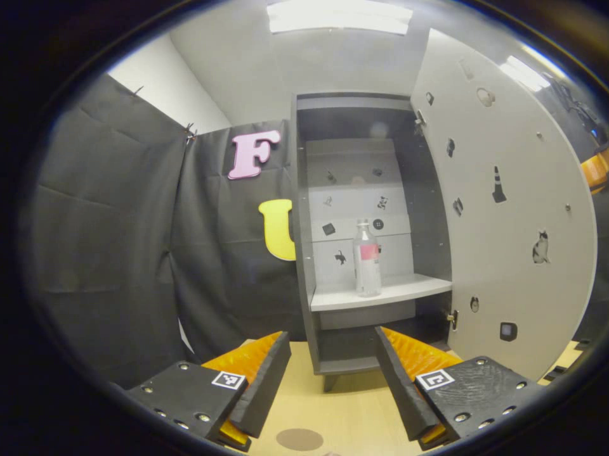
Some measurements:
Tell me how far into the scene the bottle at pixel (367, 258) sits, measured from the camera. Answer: Along the camera's viewing axis, the bottle at pixel (367, 258) is 448 mm out.
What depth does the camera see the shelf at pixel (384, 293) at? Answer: The z-distance from the camera to the shelf at pixel (384, 293) is 442 mm.
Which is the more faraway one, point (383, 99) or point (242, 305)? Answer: Of point (383, 99) and point (242, 305), the one with the larger depth is point (242, 305).
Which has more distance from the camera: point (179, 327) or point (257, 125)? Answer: Looking at point (257, 125) and point (179, 327), the one further back is point (257, 125).
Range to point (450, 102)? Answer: In camera coordinates, point (450, 102) has a depth of 278 mm.
